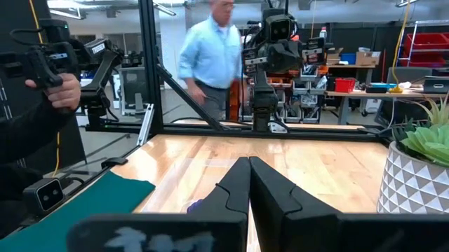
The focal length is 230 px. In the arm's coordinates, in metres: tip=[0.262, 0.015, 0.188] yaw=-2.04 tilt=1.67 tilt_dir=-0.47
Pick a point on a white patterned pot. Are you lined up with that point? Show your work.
White patterned pot: pixel (414, 193)
Where the gripper would land if it went straight down: below the image
Gap right in the image ≈ 0.233 m
Gap up in the image ≈ 0.157 m
Image right, in the arm's axes = (cos(yaw), sin(yaw)) = (cos(-2.04), sin(-2.04)) = (-0.452, -0.892)
Image up, in the arm's axes = (-sin(yaw), cos(yaw)) = (0.892, -0.452)
Move = gap right × image right + gap up × image up = 0.233 × (-0.452, -0.892) + 0.157 × (0.892, -0.452) = (0.035, -0.279) m
New position = tip + move = (0.262, 0.015) + (0.035, -0.279) = (0.297, -0.264) m
Length of the move = √(0.035² + (-0.279)²) = 0.281 m
Lined up (within 0.02 m)? 0.281 ≥ 0.02, so no
